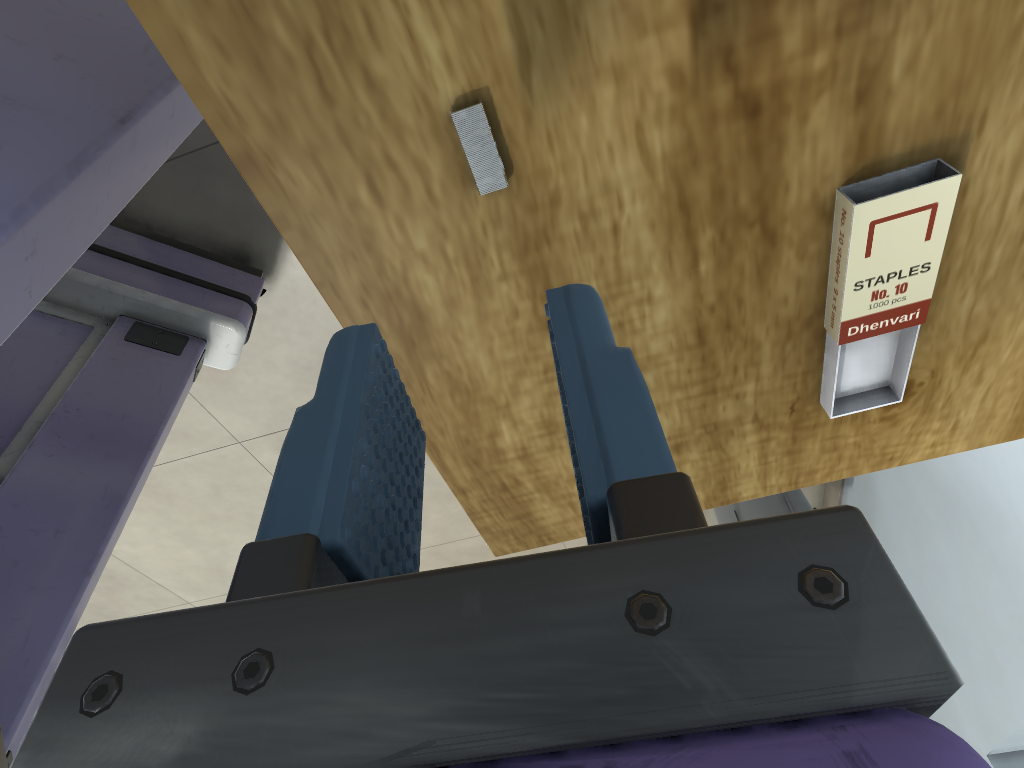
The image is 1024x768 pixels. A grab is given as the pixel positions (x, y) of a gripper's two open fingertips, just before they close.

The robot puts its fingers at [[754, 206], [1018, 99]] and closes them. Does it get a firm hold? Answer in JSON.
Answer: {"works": false, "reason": "slips"}

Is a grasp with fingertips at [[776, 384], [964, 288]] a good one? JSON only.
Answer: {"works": true}

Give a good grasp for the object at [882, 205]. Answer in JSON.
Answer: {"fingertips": [[796, 324], [947, 283]]}

